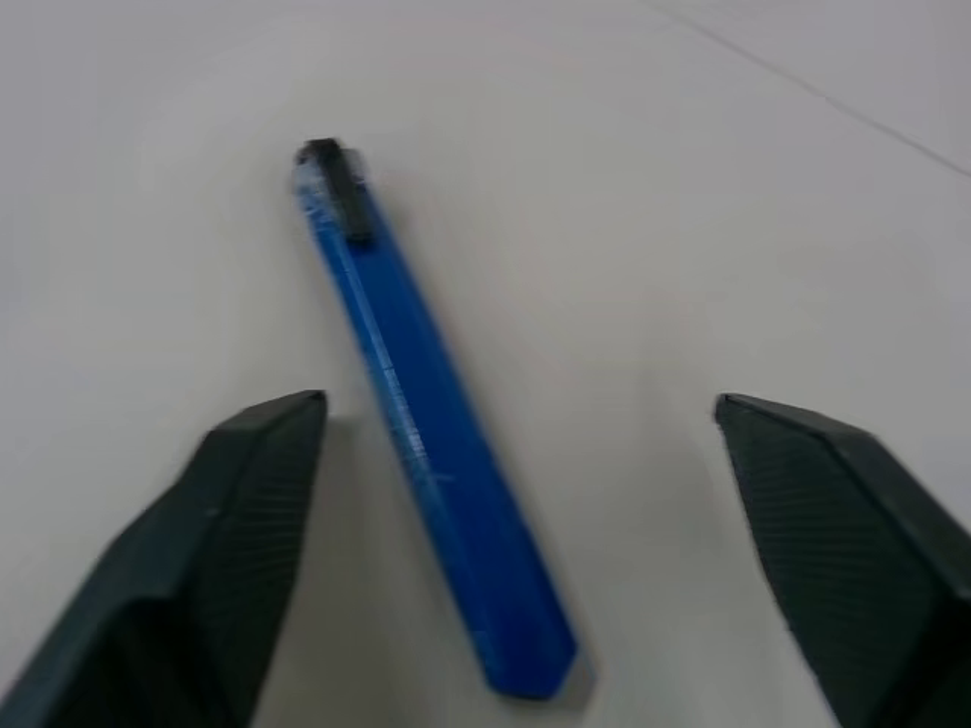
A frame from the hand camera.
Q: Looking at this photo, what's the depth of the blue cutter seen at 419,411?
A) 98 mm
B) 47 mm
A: A
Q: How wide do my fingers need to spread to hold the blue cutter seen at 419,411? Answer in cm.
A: 1.4 cm
